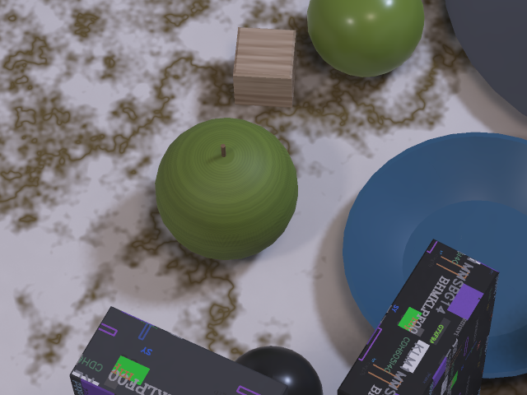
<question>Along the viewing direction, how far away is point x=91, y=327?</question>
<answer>1158 millimeters</answer>
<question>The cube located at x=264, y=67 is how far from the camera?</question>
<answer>1201 millimeters</answer>
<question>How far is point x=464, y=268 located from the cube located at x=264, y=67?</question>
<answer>275 millimeters</answer>
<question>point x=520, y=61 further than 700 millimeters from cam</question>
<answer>yes</answer>
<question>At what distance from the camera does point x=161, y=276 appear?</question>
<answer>1173 millimeters</answer>
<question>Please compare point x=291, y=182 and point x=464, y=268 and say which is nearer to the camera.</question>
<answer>point x=464, y=268</answer>
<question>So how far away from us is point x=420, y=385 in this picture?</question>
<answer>939 millimeters</answer>
